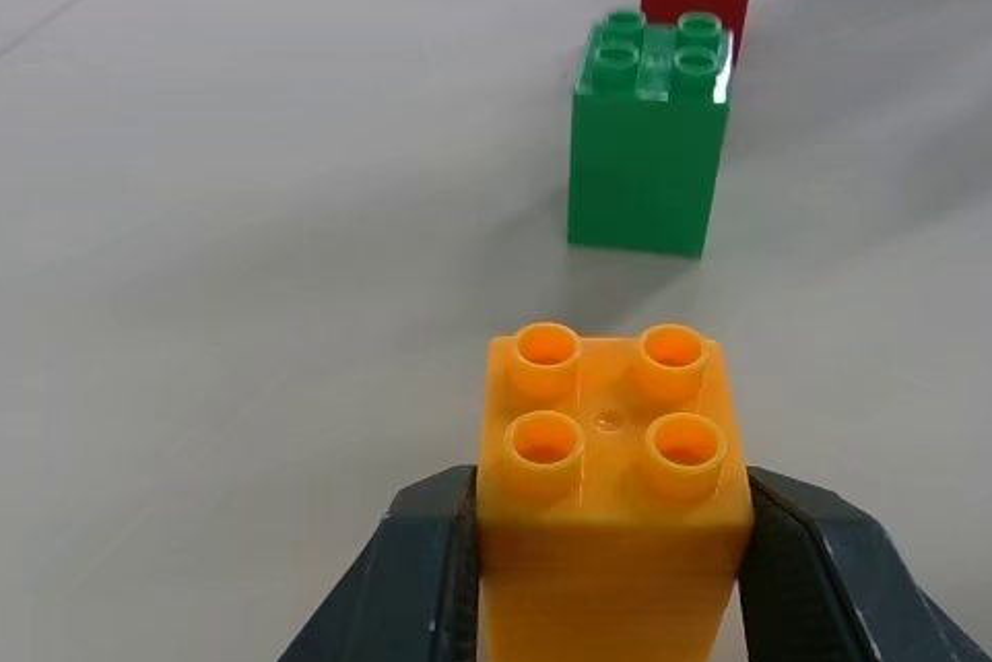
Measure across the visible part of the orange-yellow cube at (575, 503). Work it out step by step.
Actual size ≈ 3.0 cm
Opposite edges: (479, 503), (751, 503)
Size in pixels = 751 - 479 = 272 px
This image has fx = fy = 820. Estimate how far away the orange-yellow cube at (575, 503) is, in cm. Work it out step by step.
Depth = focal length * actual size / size in pixels = 820 * 3.0 / 272 = 9.0 cm
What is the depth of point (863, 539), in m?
0.07
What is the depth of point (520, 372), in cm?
9.9
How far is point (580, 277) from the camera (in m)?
0.19
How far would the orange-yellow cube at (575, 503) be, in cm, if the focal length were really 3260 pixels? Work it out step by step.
Depth = focal length * actual size / size in pixels = 3260 * 3.0 / 272 = 36.0 cm
